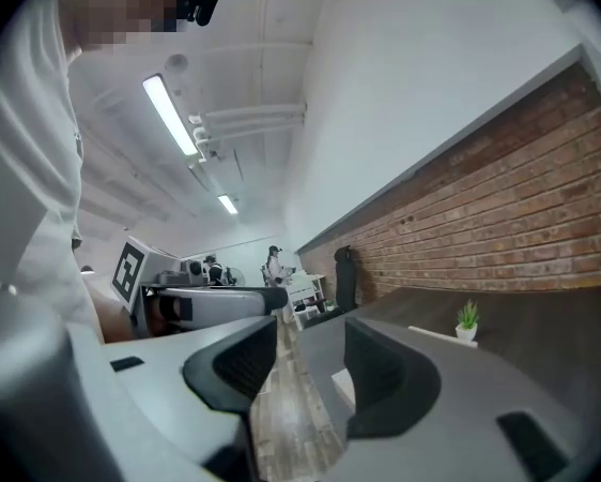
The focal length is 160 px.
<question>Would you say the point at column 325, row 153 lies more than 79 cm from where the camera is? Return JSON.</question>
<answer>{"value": true}</answer>
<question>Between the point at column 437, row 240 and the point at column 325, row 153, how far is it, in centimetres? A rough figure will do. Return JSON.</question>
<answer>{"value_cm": 123}</answer>
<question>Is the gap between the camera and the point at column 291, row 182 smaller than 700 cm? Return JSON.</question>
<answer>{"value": true}</answer>
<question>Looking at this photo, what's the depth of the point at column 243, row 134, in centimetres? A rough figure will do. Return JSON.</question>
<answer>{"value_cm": 169}</answer>
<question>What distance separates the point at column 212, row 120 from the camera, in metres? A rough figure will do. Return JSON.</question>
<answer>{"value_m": 1.38}</answer>
